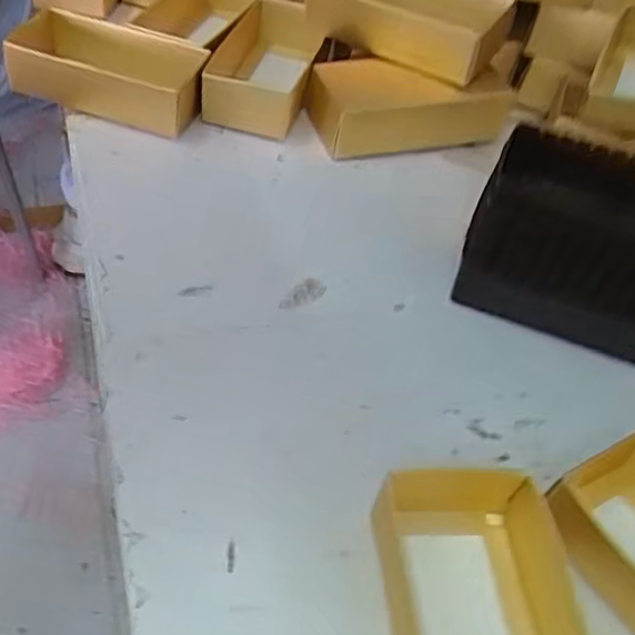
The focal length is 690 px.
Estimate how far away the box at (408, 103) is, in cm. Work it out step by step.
Opposite edges: (308, 116), (512, 91)
Actual span ≈ 12.8 cm
Span in pixels = sqrt((512 - 308)^2 + (116 - 91)^2) = 206 px
Distance = focal length * actual span / span in pixels = 690 * 12.8 / 206 = 42.9 cm
